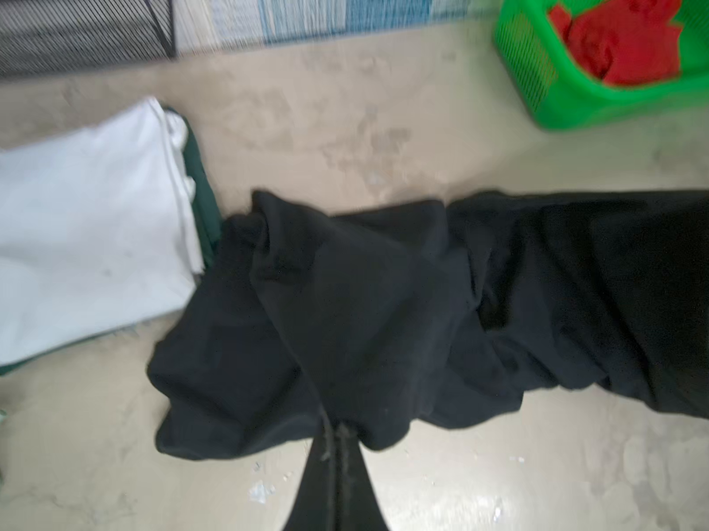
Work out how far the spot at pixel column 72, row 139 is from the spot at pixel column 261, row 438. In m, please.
About 0.368 metres.
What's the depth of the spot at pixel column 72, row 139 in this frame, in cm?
About 31.1 centimetres.
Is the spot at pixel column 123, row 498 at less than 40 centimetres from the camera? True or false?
True.
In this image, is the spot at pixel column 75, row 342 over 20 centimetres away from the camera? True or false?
True.
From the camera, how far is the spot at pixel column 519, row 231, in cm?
About 35.2 centimetres.
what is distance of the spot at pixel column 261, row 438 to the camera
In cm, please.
About 25.8 centimetres.
